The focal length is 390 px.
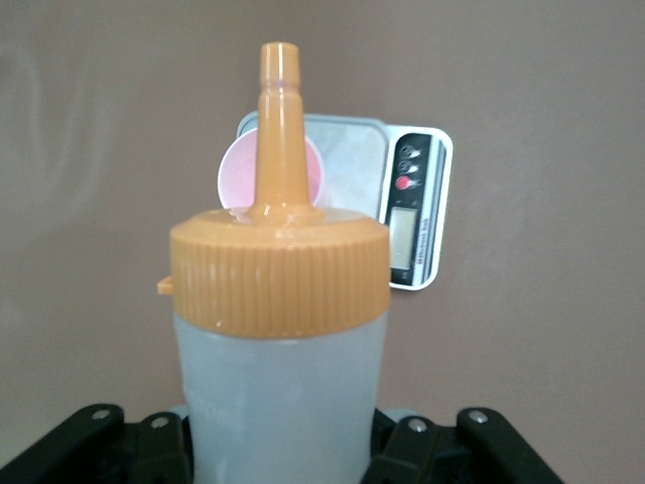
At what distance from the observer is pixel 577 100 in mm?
356

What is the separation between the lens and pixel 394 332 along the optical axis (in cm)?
36.2

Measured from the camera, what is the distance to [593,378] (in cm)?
33.0

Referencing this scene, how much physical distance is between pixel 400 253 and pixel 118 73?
1.244 feet

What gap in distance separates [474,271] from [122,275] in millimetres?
359

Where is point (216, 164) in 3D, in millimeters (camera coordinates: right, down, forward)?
(-115, -83, 411)

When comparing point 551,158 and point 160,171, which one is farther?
point 160,171

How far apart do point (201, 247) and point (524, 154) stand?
1.191 feet

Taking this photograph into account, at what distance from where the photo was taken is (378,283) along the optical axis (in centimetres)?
30.7

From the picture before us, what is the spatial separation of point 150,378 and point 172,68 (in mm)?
337

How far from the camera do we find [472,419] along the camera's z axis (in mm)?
107

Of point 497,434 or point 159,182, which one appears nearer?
point 497,434

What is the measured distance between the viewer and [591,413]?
1.074 ft

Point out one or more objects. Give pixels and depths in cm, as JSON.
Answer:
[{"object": "cup", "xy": [241, 179], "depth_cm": 27.4}, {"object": "bottle", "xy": [278, 353], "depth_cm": 7.4}]

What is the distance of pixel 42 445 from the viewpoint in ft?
0.302

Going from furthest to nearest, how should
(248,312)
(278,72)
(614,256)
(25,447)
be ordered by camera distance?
(25,447), (614,256), (278,72), (248,312)

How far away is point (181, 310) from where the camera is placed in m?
0.078

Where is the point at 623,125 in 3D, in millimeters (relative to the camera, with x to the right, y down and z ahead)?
(268, -106, 347)
